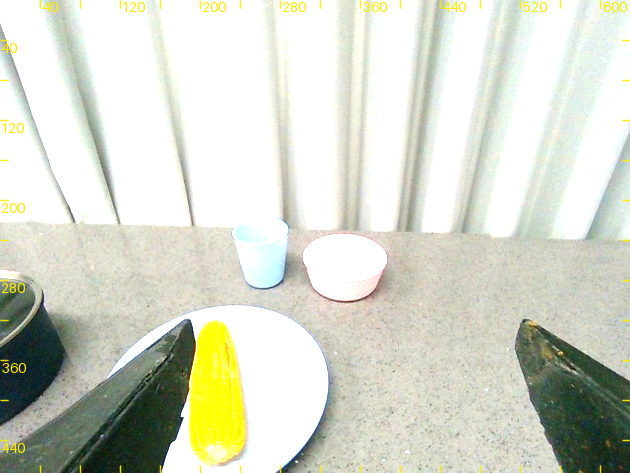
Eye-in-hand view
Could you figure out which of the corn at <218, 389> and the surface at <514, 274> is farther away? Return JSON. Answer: {"estimate": "surface at <514, 274>"}
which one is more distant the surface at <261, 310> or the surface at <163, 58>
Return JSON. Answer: {"estimate": "surface at <163, 58>"}
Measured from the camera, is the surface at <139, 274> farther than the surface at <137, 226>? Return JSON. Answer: {"estimate": false}
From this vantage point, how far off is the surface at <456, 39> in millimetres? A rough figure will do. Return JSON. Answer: {"estimate_mm": 578}
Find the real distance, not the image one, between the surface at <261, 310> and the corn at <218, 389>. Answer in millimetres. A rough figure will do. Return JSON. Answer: {"estimate_mm": 137}
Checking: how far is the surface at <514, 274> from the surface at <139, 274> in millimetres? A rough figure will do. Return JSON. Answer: {"estimate_mm": 576}
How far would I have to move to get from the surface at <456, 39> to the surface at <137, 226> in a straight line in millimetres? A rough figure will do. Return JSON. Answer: {"estimate_mm": 628}
